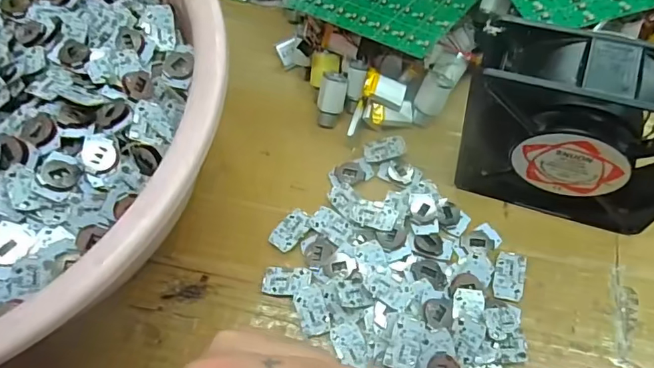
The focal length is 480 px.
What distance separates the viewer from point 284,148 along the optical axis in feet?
1.185

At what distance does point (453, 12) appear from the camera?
0.320 metres

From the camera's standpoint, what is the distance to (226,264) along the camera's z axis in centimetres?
32.2

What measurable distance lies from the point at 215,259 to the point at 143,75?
12.2cm

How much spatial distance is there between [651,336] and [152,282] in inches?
12.07

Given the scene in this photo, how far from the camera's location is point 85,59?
0.315m

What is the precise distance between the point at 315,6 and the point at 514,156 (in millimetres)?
168

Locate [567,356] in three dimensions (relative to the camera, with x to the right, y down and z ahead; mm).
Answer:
(139, 100, 262)

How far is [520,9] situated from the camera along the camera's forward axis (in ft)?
0.992

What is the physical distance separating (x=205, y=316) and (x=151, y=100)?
136 mm

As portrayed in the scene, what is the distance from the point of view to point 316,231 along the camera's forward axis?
1.039 feet

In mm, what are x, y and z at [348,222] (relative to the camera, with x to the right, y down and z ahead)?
(15, 25, 317)

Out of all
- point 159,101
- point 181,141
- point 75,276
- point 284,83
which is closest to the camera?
point 75,276

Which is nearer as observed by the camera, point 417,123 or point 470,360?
point 470,360

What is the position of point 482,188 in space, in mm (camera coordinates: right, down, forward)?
(103, 3, 308)

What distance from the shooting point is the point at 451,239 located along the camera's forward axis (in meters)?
0.302

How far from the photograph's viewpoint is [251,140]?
0.369 metres

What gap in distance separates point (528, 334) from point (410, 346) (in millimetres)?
72

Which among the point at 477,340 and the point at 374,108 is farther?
the point at 374,108

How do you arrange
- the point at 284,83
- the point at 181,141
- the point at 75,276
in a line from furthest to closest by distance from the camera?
1. the point at 284,83
2. the point at 181,141
3. the point at 75,276

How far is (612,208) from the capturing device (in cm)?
27.6

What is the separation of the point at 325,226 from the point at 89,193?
137 millimetres
